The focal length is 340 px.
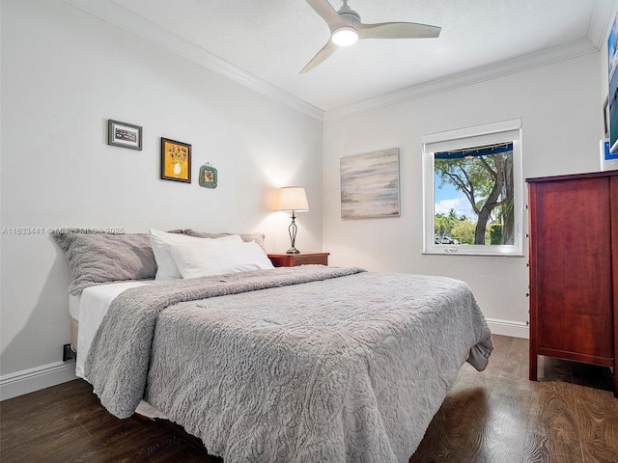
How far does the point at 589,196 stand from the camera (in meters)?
1.93

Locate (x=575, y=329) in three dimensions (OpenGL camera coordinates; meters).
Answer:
(1.55, -0.57, -1.96)

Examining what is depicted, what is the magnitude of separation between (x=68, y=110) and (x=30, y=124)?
0.24 m

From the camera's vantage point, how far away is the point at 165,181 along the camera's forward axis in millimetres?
2668

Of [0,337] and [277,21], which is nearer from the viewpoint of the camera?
[0,337]

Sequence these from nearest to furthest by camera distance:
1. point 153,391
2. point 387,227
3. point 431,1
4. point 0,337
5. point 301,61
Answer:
point 153,391, point 0,337, point 431,1, point 301,61, point 387,227

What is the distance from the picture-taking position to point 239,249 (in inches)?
94.6

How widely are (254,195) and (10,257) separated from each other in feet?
6.43

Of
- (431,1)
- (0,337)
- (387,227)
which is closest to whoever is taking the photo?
(0,337)

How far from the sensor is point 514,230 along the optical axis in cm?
306

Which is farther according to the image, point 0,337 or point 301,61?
point 301,61

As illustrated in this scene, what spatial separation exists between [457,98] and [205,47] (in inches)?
94.0

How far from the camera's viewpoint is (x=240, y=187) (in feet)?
10.8

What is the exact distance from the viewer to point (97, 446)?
4.61 ft

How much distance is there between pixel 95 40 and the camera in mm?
2264

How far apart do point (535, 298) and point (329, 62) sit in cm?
247

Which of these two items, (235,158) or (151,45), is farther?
(235,158)

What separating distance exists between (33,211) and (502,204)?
11.8 ft

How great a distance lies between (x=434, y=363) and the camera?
126cm

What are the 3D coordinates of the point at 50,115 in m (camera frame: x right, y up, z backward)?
(-1.57, 0.71, -2.05)

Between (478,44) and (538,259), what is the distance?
6.03 feet

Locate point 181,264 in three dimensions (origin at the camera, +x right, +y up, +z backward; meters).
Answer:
(-0.79, -0.21, -2.09)

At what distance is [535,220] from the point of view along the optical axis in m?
2.07
